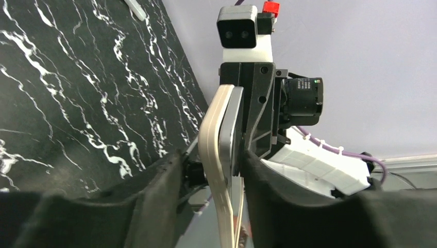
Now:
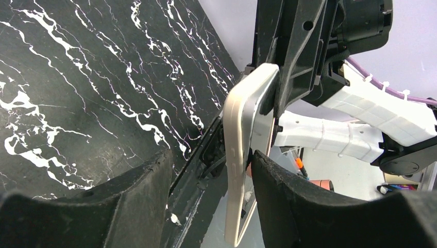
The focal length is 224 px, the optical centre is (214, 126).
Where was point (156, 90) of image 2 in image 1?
[128, 122]
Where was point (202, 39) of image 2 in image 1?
[179, 76]
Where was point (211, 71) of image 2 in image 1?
[184, 107]
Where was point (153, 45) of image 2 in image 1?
[131, 78]
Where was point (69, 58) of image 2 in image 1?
[43, 83]
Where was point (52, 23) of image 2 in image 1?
[32, 47]
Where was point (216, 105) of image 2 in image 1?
[185, 140]
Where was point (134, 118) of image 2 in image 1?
[102, 149]
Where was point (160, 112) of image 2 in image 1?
[129, 144]
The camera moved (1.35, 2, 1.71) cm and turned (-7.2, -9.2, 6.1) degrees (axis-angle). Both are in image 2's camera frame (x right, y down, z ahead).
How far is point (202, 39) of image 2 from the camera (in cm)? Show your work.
Same point in image 1: (179, 76)
Lens distortion: small
With the camera's turn undone = (179, 76) rotated by (7.2, 9.2, -6.1) degrees = (208, 49)
Shift in y = 49 - 39 = 10 px
Pixels from centre = 49 - 126 = -77 px
Depth = (focal length * move down - pixels from centre * move ahead) / shift = (224 * 2 - (-77) * 1.71) / 10 = (448 - (-131.67)) / 10 = 579.67 / 10 = 58.0 cm
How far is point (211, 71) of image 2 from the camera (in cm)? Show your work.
Same point in image 1: (184, 107)
Lens distortion: small
With the camera's turn undone = (184, 107) rotated by (7.2, 9.2, -6.1) degrees = (217, 80)
Shift in y = 80 - 71 = 9 px, too small to triangulate
Depth ~ 57.7 cm
